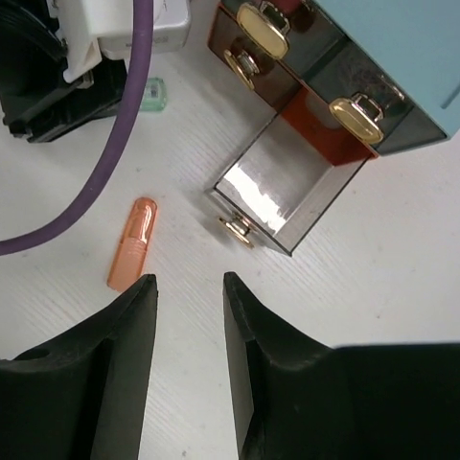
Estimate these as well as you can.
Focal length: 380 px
How far must I translate sideways so my jaws align with the gold knob @ [359, 114] (inches)? Positive means right. -> +4.1
What distance separates the gold knob @ [359, 114] from the camera (inches)? -> 9.2
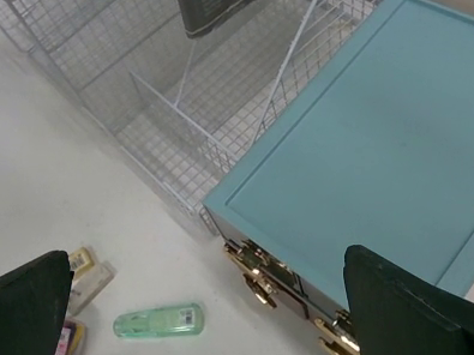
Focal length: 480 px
How far must I translate sideways so my jaws align with the teal box @ [425, 137] (inches)? Count right as positive. -> +5.4
What distance separates the green bottle @ [185, 319] from the camera (inches)? -> 16.8
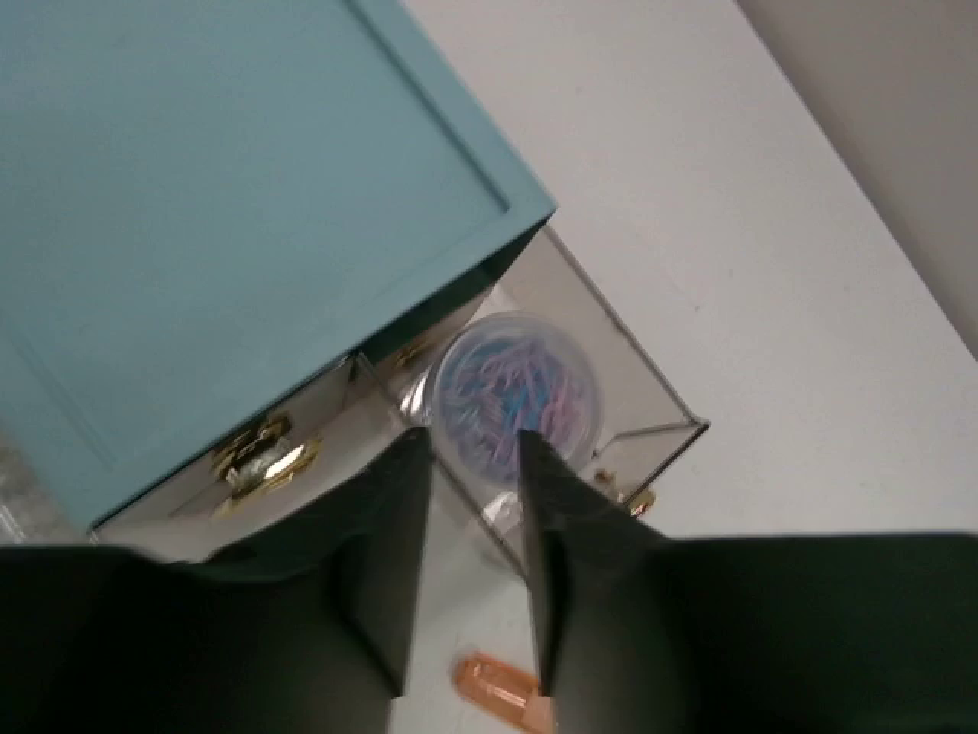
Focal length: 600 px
How far must I translate sideways so my jaws align with the teal box @ [242, 182] (inches)? Positive means right. -> -2.6
What distance separates the teal box @ [242, 182] from the camera (inches)? -> 6.7
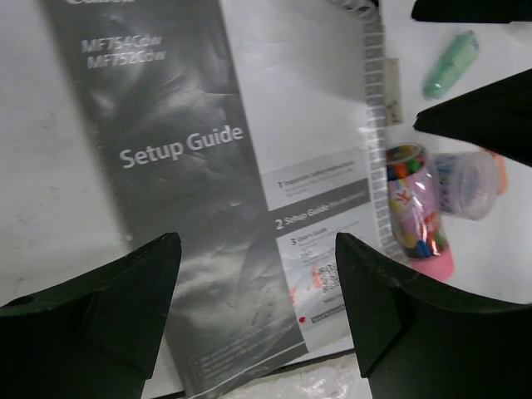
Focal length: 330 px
How far must I translate sideways so my jaws align with the green bottle @ [460, 54] (inches)? Use signs: + is right. -> +7.5
What distance separates the green bottle @ [460, 54] from the camera (inches)? -> 12.1
